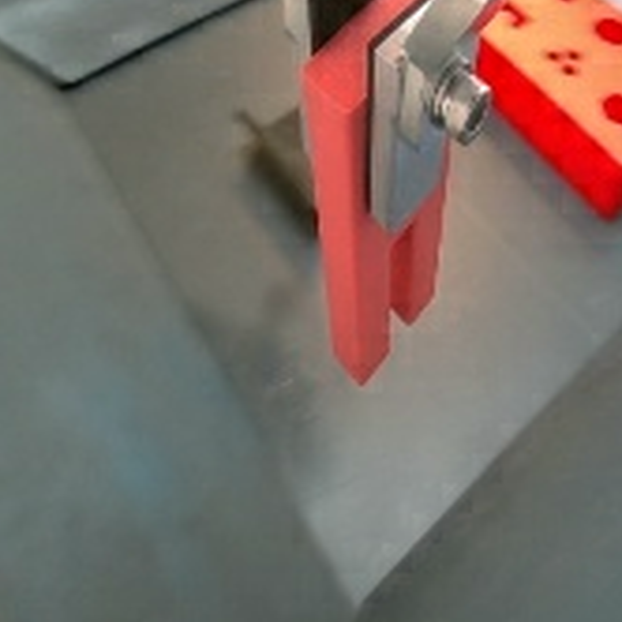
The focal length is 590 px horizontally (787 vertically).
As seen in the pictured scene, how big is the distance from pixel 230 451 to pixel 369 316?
235 mm

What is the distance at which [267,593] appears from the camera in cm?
32.7

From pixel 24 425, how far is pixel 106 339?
0.090 meters

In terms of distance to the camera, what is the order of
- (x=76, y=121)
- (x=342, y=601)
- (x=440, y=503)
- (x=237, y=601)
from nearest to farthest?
(x=237, y=601) < (x=342, y=601) < (x=440, y=503) < (x=76, y=121)

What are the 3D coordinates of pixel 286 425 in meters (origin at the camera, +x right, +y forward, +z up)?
(-0.017, 0.433, -0.062)

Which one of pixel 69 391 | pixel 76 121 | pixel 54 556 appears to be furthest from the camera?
pixel 76 121

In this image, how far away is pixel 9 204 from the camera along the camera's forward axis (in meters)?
0.423

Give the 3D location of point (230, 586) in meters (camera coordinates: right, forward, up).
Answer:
(-0.042, 0.314, -0.108)

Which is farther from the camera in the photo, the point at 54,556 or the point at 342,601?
the point at 342,601

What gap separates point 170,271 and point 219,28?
27.5 cm

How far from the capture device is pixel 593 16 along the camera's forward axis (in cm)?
56.9

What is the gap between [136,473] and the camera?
1.073 ft

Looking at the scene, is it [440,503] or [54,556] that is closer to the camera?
[54,556]

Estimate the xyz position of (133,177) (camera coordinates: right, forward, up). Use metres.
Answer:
(-0.169, 0.560, 0.095)

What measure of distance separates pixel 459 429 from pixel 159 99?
0.401 metres

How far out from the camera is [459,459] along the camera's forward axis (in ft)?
1.357

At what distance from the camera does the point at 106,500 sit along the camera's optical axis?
0.995 feet

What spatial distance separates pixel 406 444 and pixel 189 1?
46.7 centimetres

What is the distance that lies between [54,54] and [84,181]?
6.74 inches

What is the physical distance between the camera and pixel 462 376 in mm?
444

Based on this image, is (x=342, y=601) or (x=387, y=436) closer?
(x=342, y=601)

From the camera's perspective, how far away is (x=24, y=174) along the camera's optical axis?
46.2cm

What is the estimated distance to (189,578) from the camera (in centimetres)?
30.2
